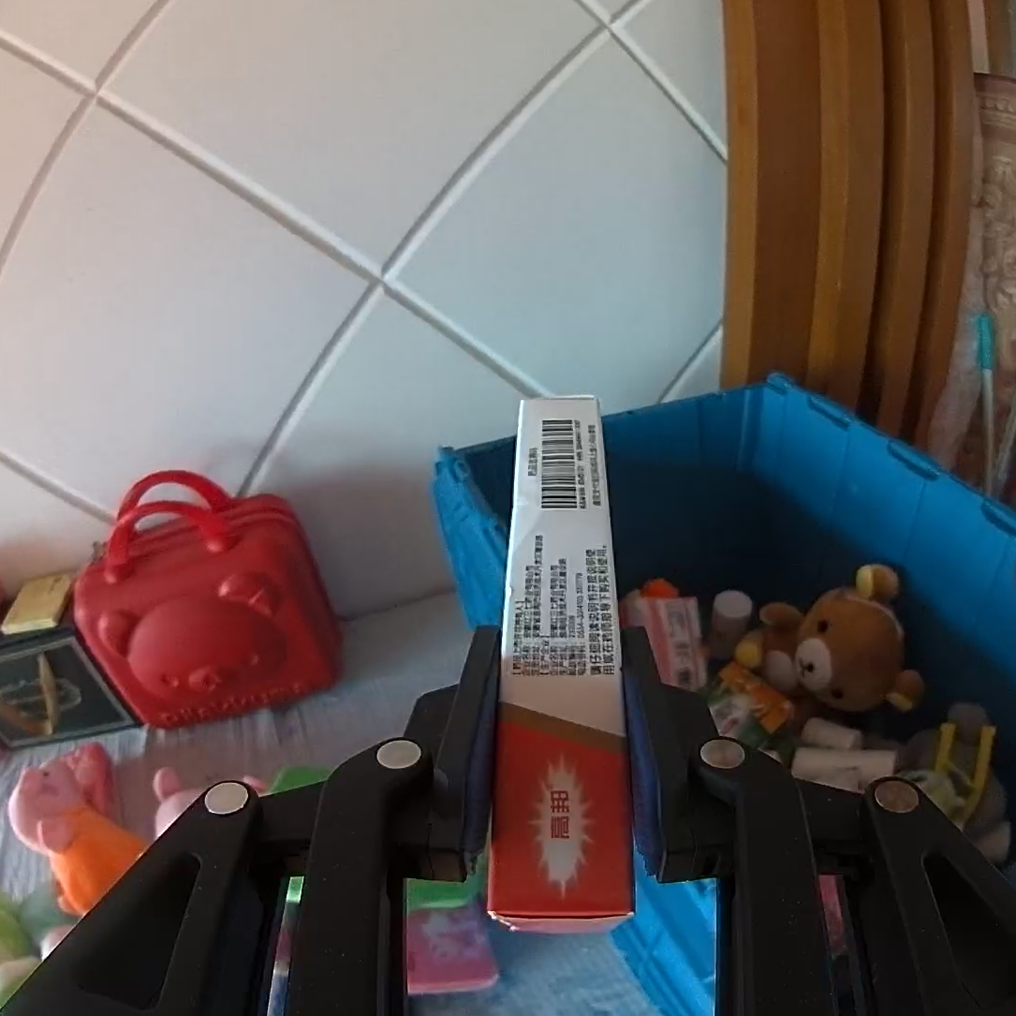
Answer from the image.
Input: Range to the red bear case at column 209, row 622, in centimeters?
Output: I'd say 50.9 centimeters.
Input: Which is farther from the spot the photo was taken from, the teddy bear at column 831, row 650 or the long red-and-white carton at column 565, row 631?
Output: The teddy bear is more distant.
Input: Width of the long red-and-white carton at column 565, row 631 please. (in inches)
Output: It's about 0.9 inches across.
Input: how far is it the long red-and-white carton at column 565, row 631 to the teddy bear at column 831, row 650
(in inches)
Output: Around 18.5 inches.
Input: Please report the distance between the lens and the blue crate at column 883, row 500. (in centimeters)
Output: Somewhere near 51.6 centimeters.
